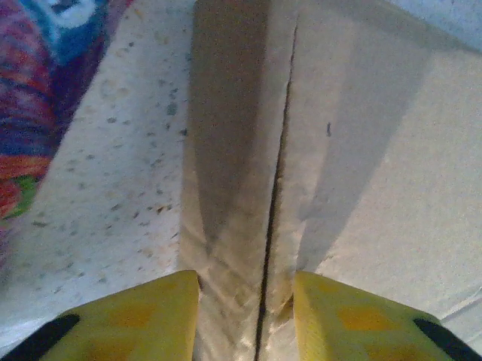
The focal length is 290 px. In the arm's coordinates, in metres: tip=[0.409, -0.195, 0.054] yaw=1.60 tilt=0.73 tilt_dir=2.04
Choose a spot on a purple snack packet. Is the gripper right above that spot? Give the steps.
Purple snack packet: pixel (30, 113)
Spot straight below the gripper: (199, 256)
Offset right in the image: about -0.049 m
Offset up in the image: about 0.054 m
Image right, in the arm's axes = (cos(yaw), sin(yaw)) = (cos(1.60), sin(1.60)) = (-0.029, 1.000)
Image up, in the arm's axes = (-sin(yaw), cos(yaw)) = (-1.000, -0.029)
Move = offset right * image right + offset up * image up = -0.049 * (-0.029, 1.000) + 0.054 * (-1.000, -0.029) = (-0.053, -0.051) m
Goal = tip + move = (0.409, -0.195) + (-0.053, -0.051) = (0.356, -0.246) m
Length of the move = sqrt((-0.053)^2 + (-0.051)^2) = 0.074 m
Lined up (within 0.02 m)? 0.074 >= 0.02, so no
